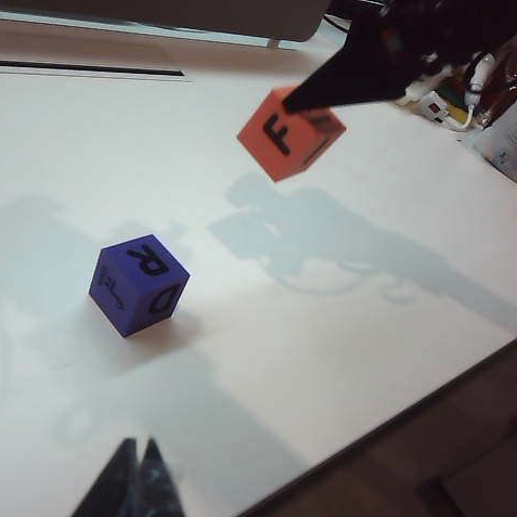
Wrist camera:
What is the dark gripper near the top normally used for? Grasping and moving objects
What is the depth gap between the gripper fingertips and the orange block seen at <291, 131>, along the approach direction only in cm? approx. 29.7 centimeters
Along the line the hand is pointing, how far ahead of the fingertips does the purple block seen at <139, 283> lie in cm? approx. 23.7 centimeters
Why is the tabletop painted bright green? The tabletop isn't green; it's white or pale grey.
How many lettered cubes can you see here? Two
